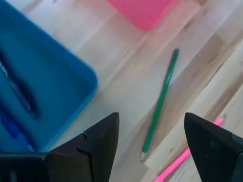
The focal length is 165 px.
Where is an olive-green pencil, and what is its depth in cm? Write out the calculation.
Location: (160, 103)
Endpoints: (143, 154), (177, 48)
Apparent span = sqrt((177 - 143)^2 + (154 - 48)^2) = 111 px
Real span: about 16.5 cm
Distance from the camera = focal length * real span / apparent span = 165 * 16.5 / 111 = 24.5 cm
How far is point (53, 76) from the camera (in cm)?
22.8
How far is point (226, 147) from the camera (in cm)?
6.5
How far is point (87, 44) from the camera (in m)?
0.240
